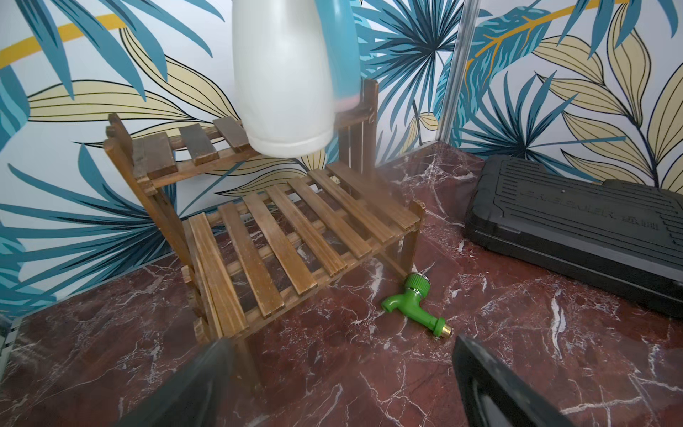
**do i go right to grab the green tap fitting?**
Yes.

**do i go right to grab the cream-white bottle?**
No.

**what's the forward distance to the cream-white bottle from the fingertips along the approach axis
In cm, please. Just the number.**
13.2

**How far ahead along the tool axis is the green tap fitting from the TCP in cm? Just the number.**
22.6

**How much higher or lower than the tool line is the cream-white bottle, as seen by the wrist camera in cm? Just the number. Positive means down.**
-8.9

